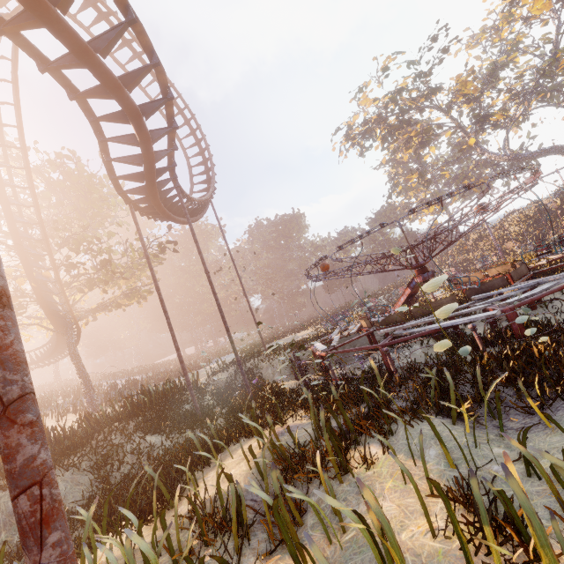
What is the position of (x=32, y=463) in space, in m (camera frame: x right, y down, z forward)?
(-1.10, 0.80, 1.24)

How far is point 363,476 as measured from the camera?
4.21m

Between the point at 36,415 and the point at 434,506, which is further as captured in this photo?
the point at 434,506

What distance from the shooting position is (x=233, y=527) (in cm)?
374

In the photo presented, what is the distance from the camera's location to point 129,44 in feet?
62.4

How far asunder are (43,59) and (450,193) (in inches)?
409

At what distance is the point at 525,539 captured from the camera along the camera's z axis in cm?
242

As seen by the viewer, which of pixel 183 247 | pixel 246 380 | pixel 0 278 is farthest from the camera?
pixel 183 247

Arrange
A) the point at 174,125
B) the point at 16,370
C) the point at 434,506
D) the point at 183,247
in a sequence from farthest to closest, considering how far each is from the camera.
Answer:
1. the point at 183,247
2. the point at 174,125
3. the point at 434,506
4. the point at 16,370

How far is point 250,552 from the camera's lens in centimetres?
367

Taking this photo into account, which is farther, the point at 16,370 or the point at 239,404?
the point at 239,404

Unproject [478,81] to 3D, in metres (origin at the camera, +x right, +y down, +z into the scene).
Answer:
(24.38, -24.93, 35.06)

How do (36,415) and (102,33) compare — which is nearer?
(36,415)

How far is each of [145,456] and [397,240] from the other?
75623 mm

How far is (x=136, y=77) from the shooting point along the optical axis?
21.7 feet

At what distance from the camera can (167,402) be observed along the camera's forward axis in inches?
467

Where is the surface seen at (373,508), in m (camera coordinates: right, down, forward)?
(0.75, 1.87, 2.33)

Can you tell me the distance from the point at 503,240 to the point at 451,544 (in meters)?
39.2

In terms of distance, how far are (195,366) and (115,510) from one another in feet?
96.9

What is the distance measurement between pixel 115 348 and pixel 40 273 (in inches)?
1912

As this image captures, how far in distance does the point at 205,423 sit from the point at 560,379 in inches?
387

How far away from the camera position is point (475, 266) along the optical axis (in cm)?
3597

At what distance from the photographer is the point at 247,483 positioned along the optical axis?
5438 mm
